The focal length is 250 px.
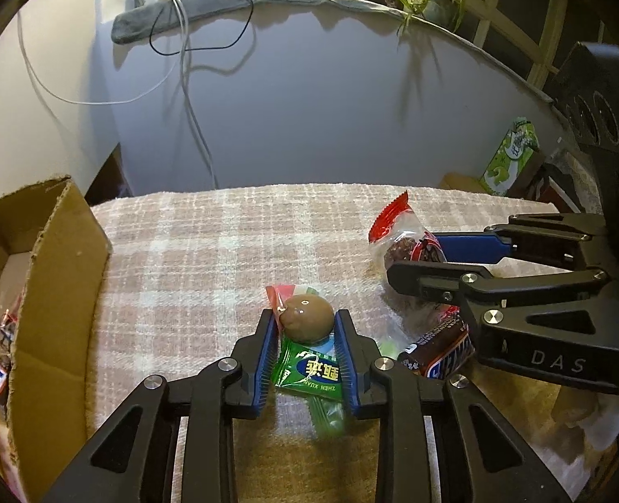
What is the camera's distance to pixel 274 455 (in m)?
0.092

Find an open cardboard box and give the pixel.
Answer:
(58, 287)

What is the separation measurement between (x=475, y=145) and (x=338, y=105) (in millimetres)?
453

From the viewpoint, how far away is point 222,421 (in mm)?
53

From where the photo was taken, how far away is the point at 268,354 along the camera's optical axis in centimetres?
9.1

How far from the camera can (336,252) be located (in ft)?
0.568

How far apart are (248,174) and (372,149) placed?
1.098 feet

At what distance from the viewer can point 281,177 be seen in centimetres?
65.6

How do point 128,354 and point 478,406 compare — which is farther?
point 128,354

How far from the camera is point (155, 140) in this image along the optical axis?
1.637ft

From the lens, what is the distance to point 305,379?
102mm

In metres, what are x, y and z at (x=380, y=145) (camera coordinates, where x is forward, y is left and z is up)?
(0.598, -0.186, 0.277)

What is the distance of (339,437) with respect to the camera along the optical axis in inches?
3.93

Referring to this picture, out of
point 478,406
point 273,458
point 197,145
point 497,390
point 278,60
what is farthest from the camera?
point 197,145

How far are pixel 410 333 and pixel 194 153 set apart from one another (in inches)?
24.52

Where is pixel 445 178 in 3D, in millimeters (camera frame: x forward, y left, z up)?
(708, -445, 236)

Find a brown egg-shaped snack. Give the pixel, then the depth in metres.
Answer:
(308,317), 0.109 metres

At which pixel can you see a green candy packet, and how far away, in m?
(310,372), 0.103 m

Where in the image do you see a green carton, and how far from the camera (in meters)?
[512,156], 0.545 meters

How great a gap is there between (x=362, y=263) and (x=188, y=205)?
5.50 inches

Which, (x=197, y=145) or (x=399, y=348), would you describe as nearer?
(x=399, y=348)
